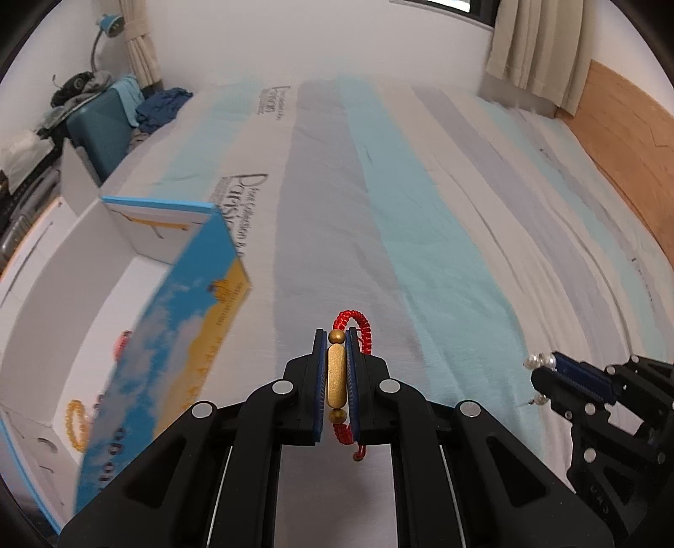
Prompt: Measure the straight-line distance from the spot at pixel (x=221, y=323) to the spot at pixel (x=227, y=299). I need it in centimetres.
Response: 2.5 cm

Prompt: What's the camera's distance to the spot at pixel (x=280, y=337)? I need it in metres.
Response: 0.255 m

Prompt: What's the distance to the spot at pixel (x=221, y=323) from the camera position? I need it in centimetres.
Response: 24.0 cm

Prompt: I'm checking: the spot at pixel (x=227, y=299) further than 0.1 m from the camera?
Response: Yep

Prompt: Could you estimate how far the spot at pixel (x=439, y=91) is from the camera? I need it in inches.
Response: 31.9 in

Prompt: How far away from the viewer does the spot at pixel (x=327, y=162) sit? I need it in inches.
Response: 18.8 in

